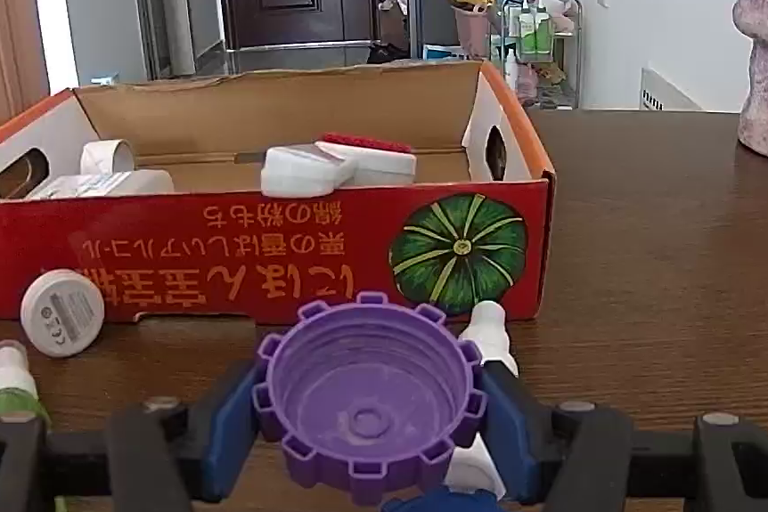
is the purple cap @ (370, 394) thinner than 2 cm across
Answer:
No
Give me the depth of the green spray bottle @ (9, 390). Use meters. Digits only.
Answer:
0.223
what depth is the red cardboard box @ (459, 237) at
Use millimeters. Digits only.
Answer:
279
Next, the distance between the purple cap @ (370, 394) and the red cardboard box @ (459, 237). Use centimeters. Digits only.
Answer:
14.8
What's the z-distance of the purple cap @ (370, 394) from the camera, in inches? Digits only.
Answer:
5.5
